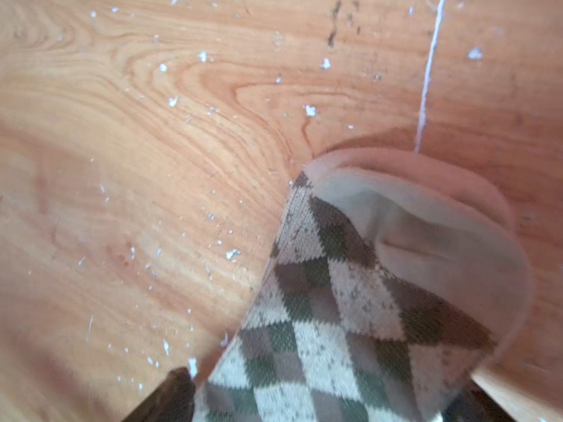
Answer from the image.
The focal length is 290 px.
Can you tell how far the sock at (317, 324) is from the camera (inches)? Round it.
~4 in
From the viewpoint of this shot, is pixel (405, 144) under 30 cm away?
yes
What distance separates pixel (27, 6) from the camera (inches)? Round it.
~9 in
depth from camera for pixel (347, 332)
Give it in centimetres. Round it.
~10 cm
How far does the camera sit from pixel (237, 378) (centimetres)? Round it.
~13 cm
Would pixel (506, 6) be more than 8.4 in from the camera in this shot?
no
